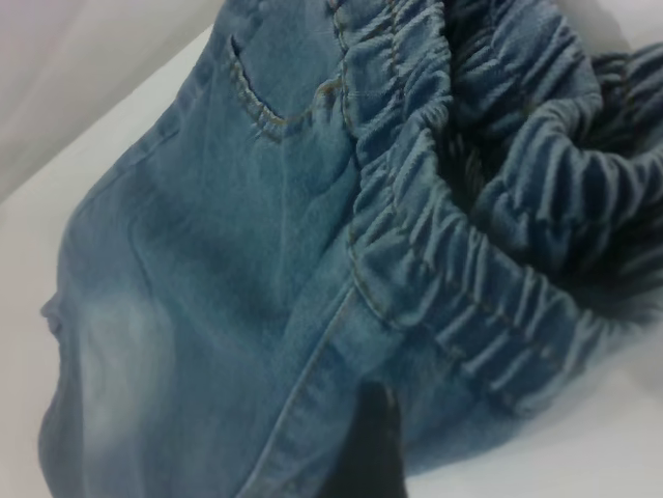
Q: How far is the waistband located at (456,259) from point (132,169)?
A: About 26.0 cm
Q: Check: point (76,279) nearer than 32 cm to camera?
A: No
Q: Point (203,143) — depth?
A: About 31.6 cm
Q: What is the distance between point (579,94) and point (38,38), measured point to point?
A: About 47.4 cm
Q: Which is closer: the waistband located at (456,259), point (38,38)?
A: The waistband located at (456,259)
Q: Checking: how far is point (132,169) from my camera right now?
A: About 37.0 cm
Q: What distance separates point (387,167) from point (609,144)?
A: About 5.9 cm
